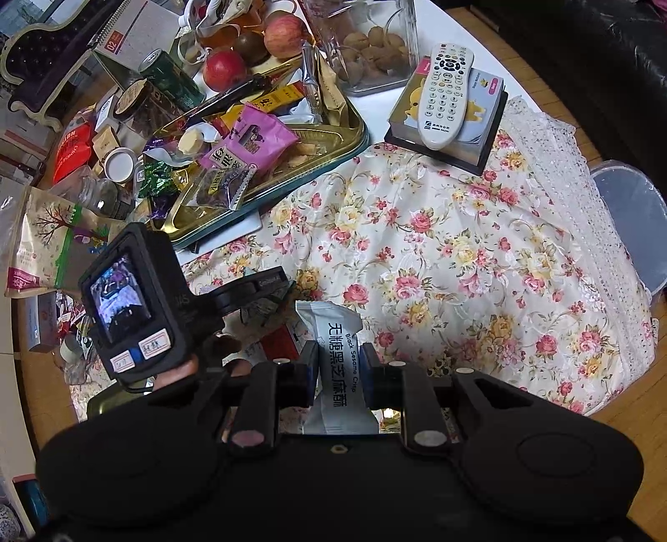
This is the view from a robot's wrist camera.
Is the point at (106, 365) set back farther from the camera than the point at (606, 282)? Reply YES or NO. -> NO
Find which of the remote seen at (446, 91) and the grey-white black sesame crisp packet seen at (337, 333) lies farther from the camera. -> the remote
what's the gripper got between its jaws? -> a grey-white snack packet
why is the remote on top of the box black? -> the remote isn't black, it's white with grey buttons.
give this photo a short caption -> gripper over a snack-cluttered table with a floral cloth
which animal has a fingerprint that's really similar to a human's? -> the koala
